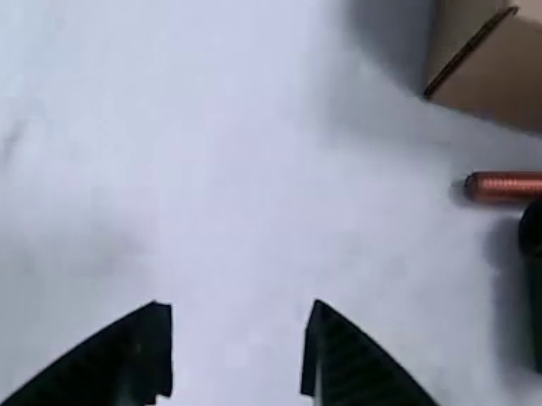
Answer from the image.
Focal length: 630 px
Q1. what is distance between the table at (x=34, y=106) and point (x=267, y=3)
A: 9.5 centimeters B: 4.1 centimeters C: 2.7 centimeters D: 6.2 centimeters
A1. A

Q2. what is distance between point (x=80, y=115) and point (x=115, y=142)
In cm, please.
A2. 1.5 centimeters

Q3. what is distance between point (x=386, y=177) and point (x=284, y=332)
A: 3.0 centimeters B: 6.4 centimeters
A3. B

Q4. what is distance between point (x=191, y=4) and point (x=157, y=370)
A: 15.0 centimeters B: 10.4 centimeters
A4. A

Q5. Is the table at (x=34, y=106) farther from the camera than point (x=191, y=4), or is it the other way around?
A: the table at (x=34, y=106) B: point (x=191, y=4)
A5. B

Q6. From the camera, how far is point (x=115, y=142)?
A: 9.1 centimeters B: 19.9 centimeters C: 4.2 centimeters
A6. B

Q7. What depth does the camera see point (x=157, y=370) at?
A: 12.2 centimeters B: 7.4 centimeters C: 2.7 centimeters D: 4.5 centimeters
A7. A

